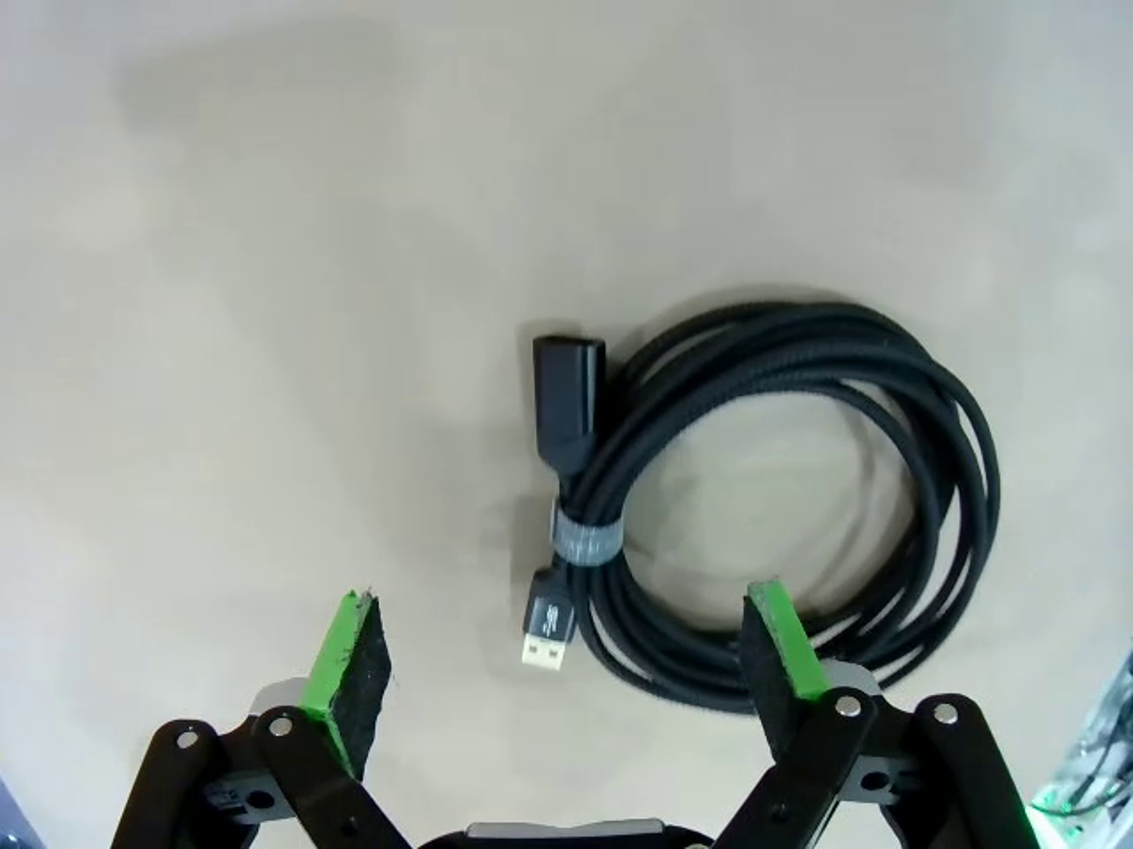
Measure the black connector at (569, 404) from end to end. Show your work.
Physical span ≈ 3.4 cm
Endpoints: (569, 336), (569, 476)
Span in the image = 476 - 336 = 140 px
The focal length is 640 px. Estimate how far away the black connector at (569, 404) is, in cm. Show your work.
Distance = focal length · physical span / span in the image = 640 · 3.4 / 140 = 15.5 cm
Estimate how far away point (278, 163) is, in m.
0.142
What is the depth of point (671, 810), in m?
0.220
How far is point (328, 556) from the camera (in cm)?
17.9
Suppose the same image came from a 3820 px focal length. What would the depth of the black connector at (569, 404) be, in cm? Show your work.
Distance = focal length · physical span / span in the image = 3820 · 3.4 / 140 = 92.8 cm
